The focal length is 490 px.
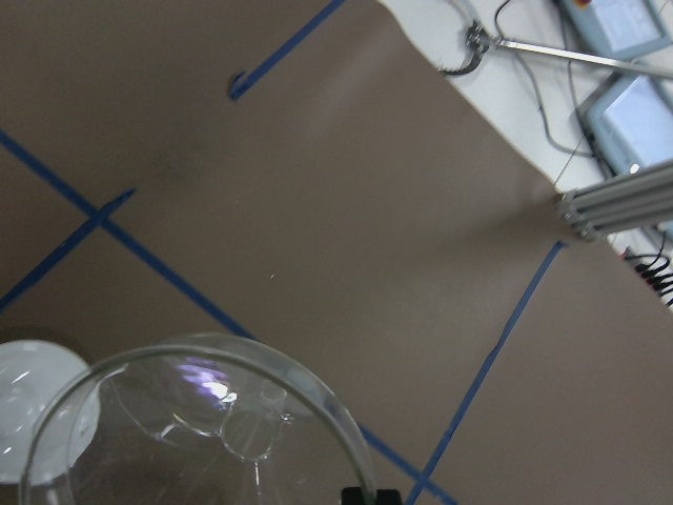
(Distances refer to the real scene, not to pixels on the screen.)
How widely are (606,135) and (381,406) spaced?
596mm

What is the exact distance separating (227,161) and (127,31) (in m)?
0.151

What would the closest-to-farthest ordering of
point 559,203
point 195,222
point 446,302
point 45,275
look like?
point 45,275 < point 195,222 < point 446,302 < point 559,203

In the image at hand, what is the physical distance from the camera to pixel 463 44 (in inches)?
29.15

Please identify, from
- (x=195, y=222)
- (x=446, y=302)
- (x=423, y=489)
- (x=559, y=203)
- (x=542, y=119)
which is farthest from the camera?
(x=542, y=119)

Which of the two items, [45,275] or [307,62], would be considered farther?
[307,62]

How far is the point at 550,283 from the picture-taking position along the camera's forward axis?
1.960 ft

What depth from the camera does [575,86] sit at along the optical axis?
0.822 meters

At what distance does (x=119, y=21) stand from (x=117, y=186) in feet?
0.527

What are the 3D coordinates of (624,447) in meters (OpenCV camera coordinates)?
(0.354, 0.237, 0.601)

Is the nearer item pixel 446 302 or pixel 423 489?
pixel 423 489

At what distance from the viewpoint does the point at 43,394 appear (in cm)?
38.3

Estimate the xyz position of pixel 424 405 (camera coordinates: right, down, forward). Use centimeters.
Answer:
(9.1, 15.6, 50.9)

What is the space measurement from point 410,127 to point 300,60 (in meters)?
0.143

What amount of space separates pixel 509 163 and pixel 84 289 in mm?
487

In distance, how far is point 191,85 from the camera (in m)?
0.473

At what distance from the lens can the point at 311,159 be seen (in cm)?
50.7

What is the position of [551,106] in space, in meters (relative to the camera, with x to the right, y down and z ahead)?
(0.347, -0.241, 0.791)

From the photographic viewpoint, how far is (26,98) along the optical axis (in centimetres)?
41.7

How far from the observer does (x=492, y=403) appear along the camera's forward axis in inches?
21.25

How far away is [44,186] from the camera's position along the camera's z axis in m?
0.412

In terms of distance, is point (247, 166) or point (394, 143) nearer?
point (247, 166)

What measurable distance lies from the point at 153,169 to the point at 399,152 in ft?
0.854
